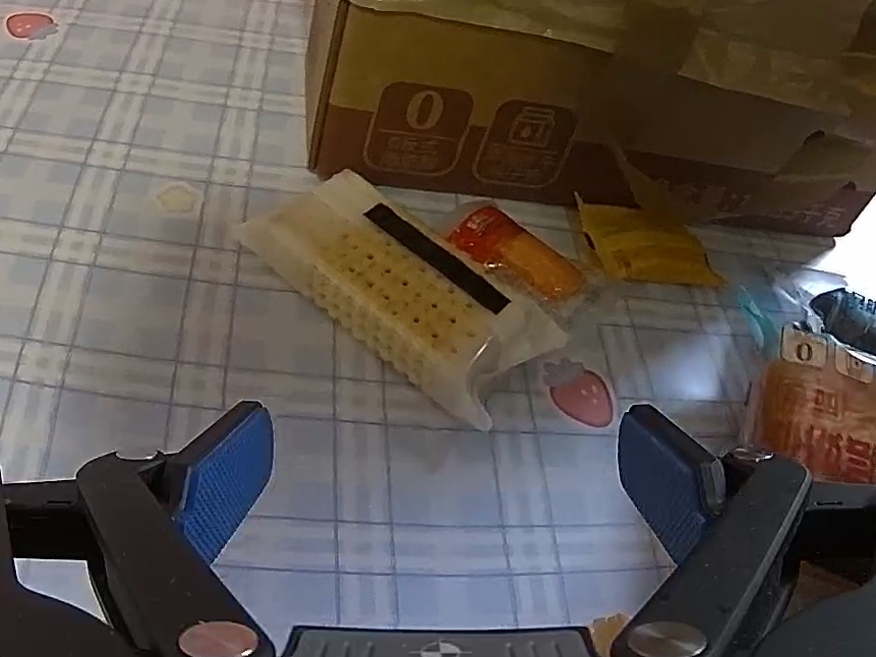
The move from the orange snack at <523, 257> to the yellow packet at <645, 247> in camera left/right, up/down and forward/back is 5.6 cm right, 0.3 cm up and 3.0 cm forward.
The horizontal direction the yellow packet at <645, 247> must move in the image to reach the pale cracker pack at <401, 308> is left.
